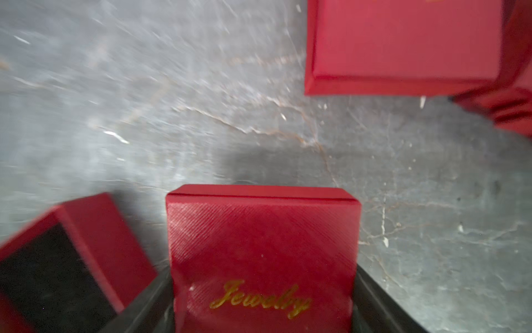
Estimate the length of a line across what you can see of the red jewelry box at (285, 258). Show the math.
Physical span ≈ 8.0 cm
Endpoints: (169, 258), (355, 258)
Span in the image = 355 − 169 = 186 px
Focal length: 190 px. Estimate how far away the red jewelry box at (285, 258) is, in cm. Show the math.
Distance from the camera = focal length × physical span / span in the image = 190 × 8.0 / 186 = 8.2 cm
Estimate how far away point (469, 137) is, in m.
0.12
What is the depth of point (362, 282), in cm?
7.7
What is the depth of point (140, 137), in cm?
12.8
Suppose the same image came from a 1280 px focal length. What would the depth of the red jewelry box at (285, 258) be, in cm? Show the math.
Distance from the camera = focal length × physical span / span in the image = 1280 × 8.0 / 186 = 55.1 cm
